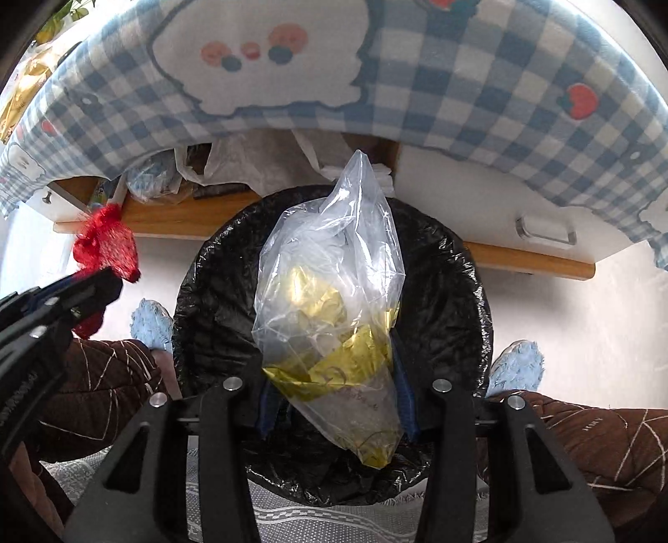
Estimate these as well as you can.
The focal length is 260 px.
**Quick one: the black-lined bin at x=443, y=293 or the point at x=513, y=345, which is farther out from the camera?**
point at x=513, y=345

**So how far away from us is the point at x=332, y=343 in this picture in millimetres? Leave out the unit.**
83

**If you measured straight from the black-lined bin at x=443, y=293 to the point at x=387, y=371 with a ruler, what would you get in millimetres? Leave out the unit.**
170

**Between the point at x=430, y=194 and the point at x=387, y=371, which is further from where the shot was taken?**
point at x=430, y=194

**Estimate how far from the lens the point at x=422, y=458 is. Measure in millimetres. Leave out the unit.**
164

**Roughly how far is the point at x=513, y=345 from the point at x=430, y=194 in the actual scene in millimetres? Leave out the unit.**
377

